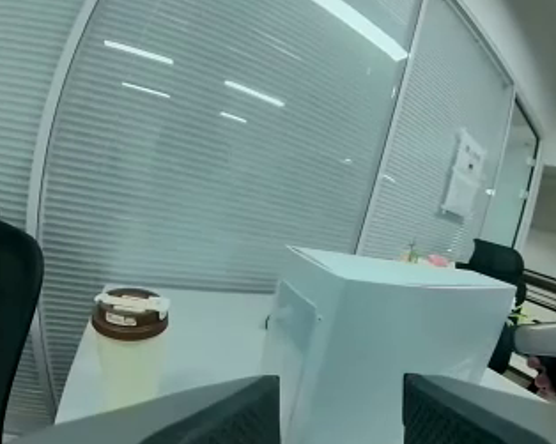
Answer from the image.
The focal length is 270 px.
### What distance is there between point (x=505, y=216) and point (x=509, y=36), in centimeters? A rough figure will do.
153

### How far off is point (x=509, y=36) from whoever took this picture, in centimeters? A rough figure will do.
136

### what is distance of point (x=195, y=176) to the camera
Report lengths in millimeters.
845

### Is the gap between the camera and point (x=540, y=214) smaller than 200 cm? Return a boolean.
False

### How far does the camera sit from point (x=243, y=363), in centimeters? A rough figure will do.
53

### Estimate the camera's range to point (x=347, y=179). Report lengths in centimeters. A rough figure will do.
106

